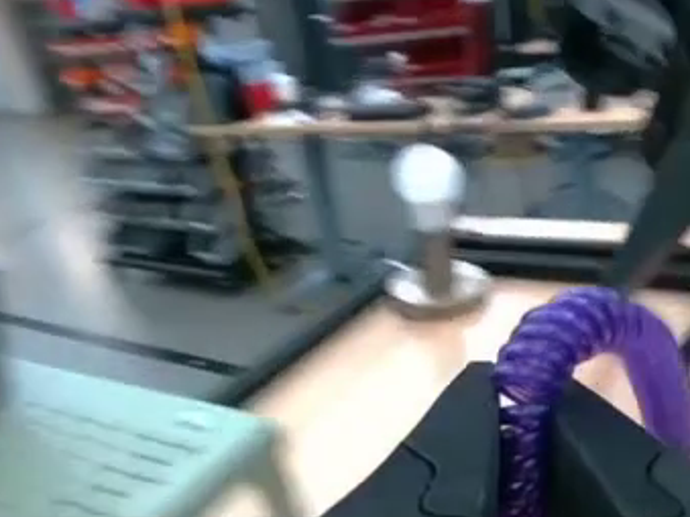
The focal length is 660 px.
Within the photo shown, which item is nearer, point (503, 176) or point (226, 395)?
point (226, 395)

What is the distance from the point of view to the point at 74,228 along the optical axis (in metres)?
4.617

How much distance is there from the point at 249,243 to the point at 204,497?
2.919m

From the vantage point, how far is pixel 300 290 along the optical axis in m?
3.048

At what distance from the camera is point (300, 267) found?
132.37 inches

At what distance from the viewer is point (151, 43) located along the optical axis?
9.154ft

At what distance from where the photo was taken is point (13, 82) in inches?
220.78

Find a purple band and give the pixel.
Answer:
(668, 385)

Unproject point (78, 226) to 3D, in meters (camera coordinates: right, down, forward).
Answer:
(-1.709, -0.199, 4.656)

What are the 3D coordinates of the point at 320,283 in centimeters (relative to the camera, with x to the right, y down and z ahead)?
(-9.9, 11.9, 308.1)

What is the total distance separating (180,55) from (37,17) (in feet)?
11.012

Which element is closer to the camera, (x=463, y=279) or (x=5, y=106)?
(x=463, y=279)

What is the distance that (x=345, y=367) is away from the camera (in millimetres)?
573

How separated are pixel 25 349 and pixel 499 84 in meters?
2.237

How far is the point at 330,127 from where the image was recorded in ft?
7.545

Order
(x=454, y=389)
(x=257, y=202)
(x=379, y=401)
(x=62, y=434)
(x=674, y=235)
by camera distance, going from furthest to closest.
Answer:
1. (x=257, y=202)
2. (x=379, y=401)
3. (x=62, y=434)
4. (x=674, y=235)
5. (x=454, y=389)

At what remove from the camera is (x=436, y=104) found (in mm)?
2236

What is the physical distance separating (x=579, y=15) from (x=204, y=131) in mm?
2570
